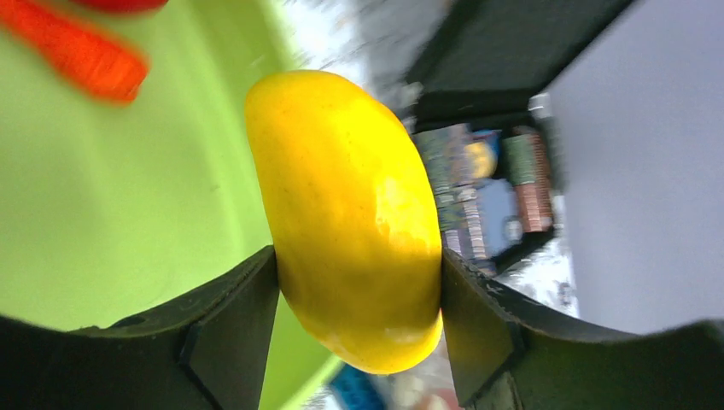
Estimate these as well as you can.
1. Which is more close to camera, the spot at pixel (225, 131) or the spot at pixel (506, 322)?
The spot at pixel (506, 322).
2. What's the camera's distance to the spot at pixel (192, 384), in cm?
~7.2 cm.
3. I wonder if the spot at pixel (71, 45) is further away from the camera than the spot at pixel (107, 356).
Yep.
